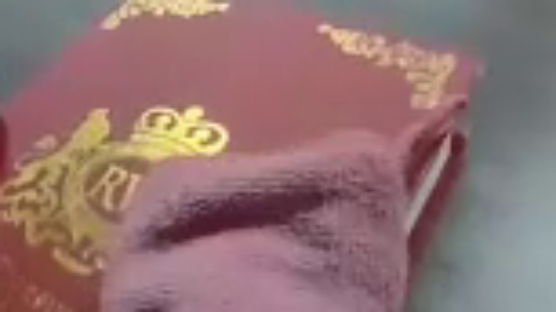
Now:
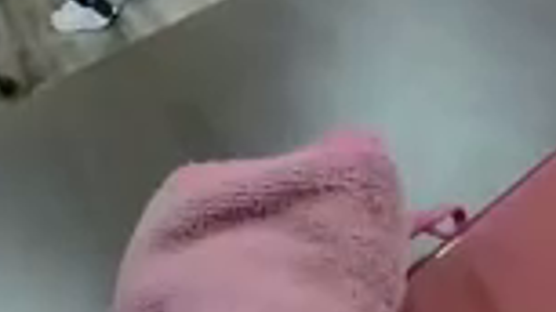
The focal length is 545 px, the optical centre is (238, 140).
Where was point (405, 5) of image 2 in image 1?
[29, 3]
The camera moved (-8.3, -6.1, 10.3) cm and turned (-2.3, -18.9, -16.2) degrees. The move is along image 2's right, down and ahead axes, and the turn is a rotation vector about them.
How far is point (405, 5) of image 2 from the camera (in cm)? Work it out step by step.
In image 1: (29, 3)
Lens distortion: too large to triangulate
Estimated depth ~ 30.1 cm
